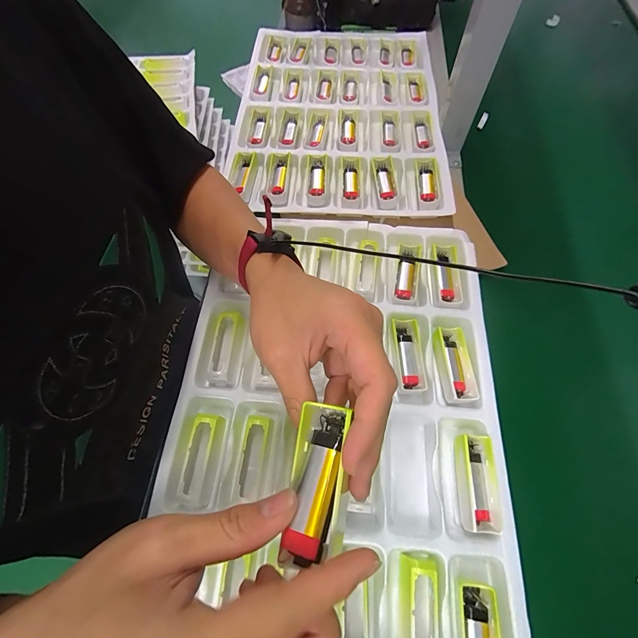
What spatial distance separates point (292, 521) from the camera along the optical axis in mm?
155

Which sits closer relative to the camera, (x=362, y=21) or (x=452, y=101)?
(x=452, y=101)

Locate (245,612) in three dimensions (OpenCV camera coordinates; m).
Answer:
(-0.027, 0.106, 0.121)

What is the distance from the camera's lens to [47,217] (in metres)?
0.195

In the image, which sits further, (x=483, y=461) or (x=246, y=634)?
(x=483, y=461)

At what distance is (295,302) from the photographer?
0.186m

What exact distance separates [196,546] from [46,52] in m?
0.277

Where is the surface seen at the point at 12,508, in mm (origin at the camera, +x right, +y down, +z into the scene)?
(-179, 111, 195)

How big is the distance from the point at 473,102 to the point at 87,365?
1.861 ft

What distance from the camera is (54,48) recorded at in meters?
0.197

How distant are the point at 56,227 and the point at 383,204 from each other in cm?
36.9

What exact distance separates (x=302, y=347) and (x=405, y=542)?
0.707ft

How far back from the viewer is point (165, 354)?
0.325 meters

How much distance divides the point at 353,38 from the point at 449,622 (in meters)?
0.859

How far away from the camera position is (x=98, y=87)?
0.744 ft

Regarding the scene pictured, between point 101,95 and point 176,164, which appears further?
point 176,164

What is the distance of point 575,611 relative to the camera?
775 mm

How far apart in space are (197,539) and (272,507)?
33mm

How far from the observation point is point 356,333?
0.542 ft

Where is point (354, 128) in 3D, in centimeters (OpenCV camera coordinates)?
(5.6, -30.1, 52.7)

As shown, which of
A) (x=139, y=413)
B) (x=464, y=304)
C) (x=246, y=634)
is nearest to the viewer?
(x=246, y=634)

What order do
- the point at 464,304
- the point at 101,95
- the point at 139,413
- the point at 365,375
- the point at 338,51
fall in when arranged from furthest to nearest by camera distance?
1. the point at 338,51
2. the point at 464,304
3. the point at 139,413
4. the point at 101,95
5. the point at 365,375

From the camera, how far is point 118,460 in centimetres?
27.9
